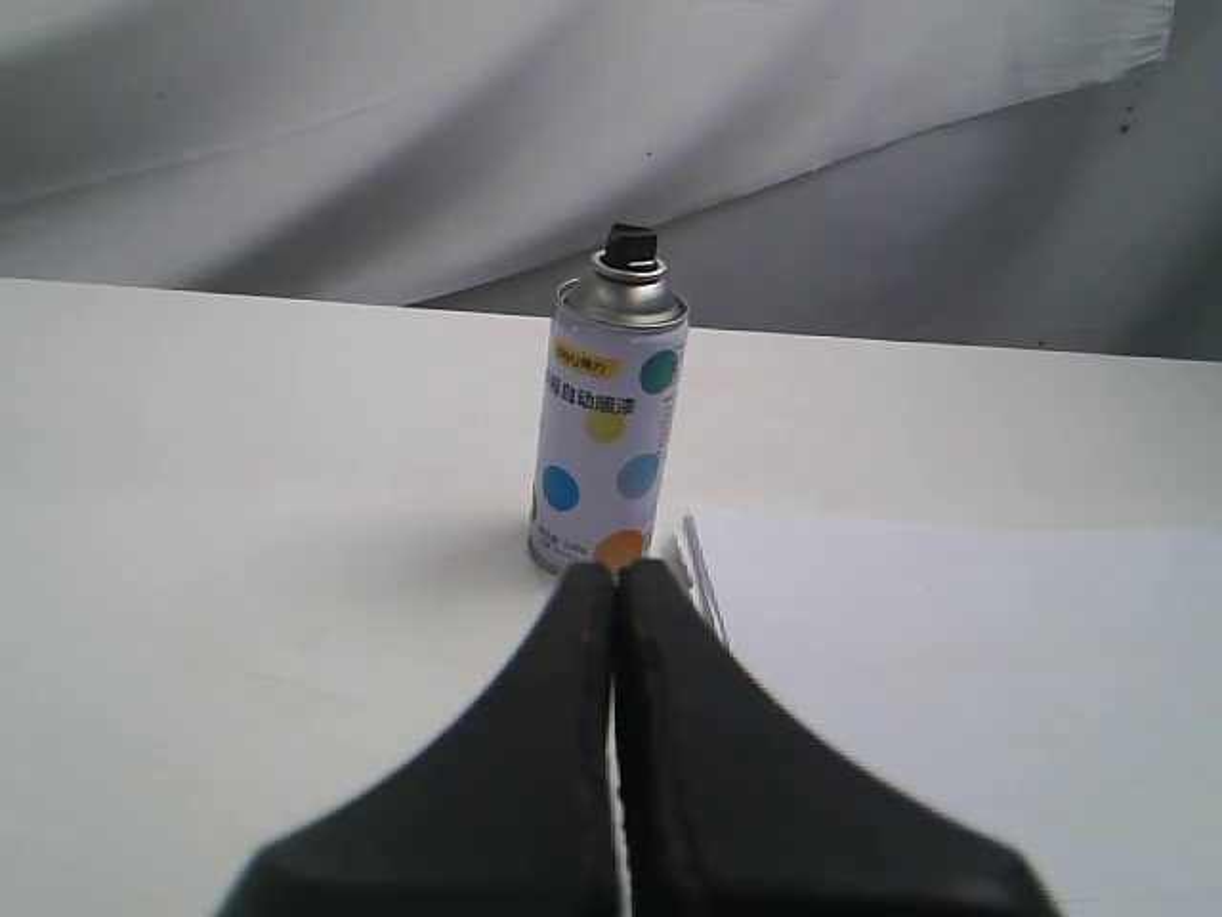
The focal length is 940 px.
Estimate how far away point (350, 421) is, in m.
0.541
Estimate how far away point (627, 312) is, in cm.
37.8
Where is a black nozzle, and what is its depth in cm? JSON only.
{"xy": [631, 249], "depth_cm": 38.2}
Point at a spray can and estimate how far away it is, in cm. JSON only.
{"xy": [617, 342], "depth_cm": 37.7}
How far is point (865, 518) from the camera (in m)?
0.505
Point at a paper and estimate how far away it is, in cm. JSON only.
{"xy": [1024, 679], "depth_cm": 40.6}
